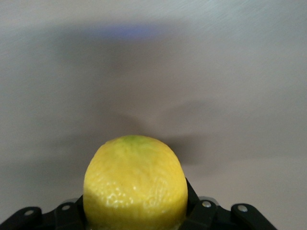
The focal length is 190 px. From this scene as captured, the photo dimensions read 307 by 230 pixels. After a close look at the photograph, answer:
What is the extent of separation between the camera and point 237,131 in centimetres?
16.5

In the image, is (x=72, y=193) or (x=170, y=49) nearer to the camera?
(x=170, y=49)

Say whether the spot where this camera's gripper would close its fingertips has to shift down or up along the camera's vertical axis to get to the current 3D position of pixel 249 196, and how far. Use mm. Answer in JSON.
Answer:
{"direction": "down", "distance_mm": 28}

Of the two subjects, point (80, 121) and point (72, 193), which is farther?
point (72, 193)

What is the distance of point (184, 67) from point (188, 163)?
0.303 ft

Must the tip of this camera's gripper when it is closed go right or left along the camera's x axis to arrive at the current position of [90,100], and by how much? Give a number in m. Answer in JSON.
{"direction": "left", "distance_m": 0.042}

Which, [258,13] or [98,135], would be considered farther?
[98,135]

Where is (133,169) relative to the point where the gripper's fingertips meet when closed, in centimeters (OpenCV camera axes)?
(-0.1, -3.0, -6.1)

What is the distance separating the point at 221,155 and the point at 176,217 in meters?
0.091

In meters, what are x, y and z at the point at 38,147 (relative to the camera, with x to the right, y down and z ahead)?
(-0.110, 0.030, 0.174)

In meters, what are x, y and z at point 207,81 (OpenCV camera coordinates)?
(0.041, -0.027, 0.146)

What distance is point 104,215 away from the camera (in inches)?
3.79

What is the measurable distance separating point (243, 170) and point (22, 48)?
0.220 metres

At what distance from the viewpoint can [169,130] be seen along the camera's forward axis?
16.5 cm

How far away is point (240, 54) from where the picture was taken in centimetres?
13.7

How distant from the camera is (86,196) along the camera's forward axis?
10.6 centimetres

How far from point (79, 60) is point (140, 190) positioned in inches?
4.11

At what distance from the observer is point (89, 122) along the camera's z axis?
0.162 meters

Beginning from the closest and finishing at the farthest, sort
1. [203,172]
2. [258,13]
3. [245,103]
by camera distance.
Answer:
[258,13]
[245,103]
[203,172]

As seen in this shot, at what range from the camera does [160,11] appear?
12.5cm

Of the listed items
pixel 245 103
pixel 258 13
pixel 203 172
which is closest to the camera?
pixel 258 13

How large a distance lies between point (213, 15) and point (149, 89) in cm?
6.9

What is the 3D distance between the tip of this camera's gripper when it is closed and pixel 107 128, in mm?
57

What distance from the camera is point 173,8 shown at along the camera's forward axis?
12.5 cm

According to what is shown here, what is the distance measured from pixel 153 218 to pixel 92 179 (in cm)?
4.0

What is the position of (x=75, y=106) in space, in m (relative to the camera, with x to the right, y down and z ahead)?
(-0.067, -0.008, 0.156)

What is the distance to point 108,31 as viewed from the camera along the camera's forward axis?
5.15 inches
